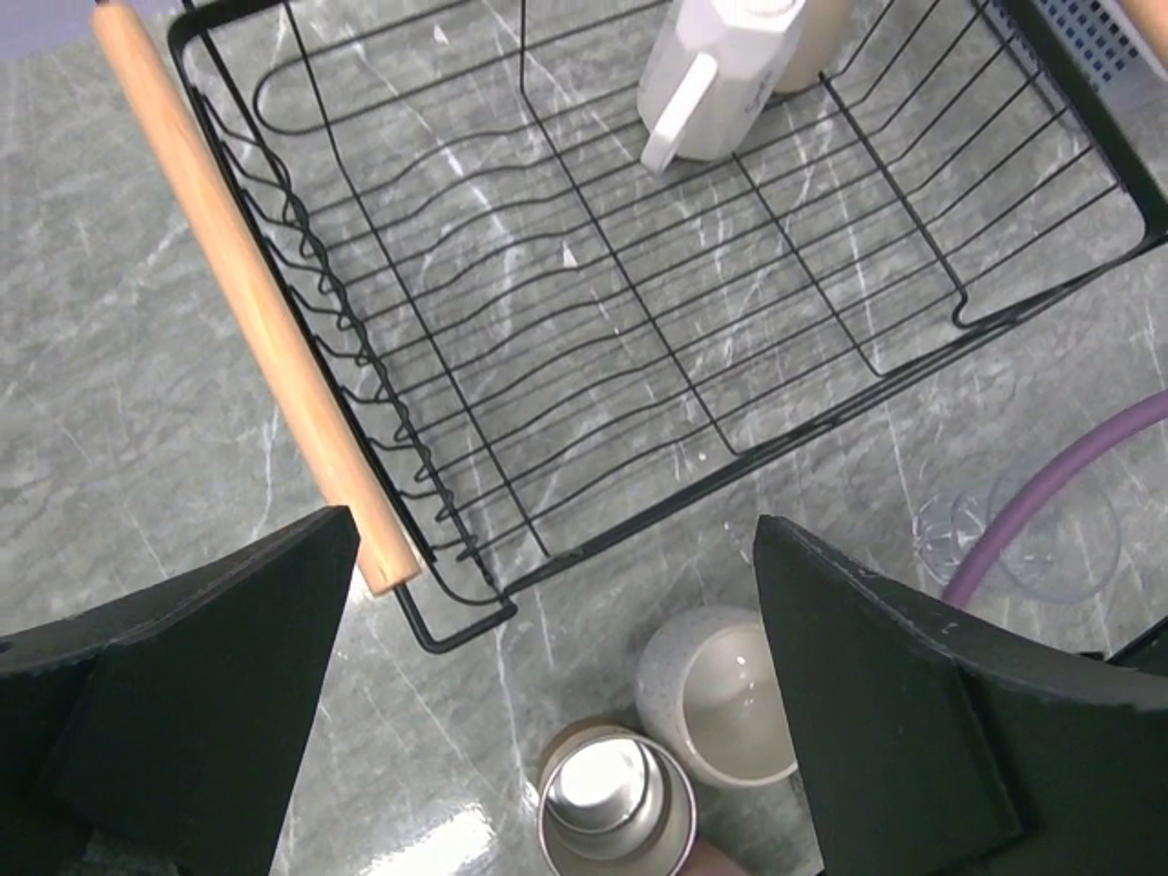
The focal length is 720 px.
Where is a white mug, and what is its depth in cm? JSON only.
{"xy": [719, 55], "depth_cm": 40.3}
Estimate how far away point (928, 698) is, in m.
0.076
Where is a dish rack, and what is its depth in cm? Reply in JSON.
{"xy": [566, 338], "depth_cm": 47.6}
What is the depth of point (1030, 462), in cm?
50.5
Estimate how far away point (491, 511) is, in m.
0.444
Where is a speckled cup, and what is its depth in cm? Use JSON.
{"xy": [707, 685], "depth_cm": 43.4}
